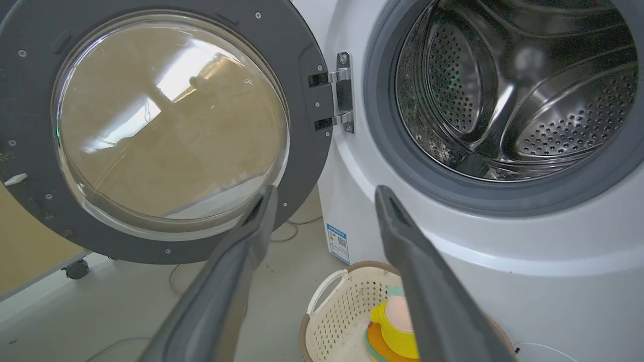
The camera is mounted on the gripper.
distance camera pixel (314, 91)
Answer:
39.1 cm.
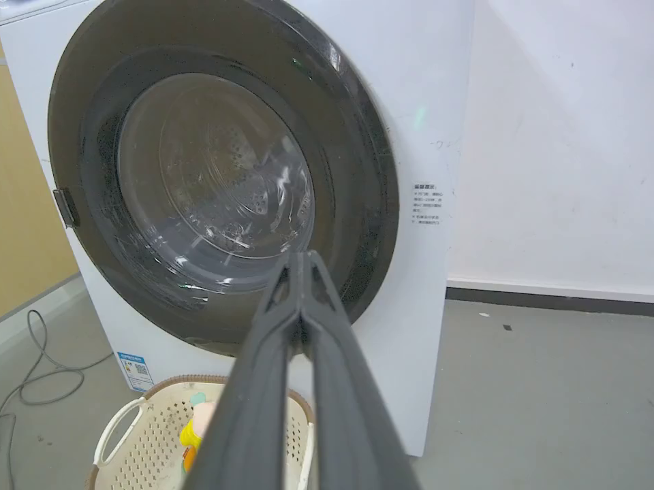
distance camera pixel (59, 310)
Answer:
101.6 cm.
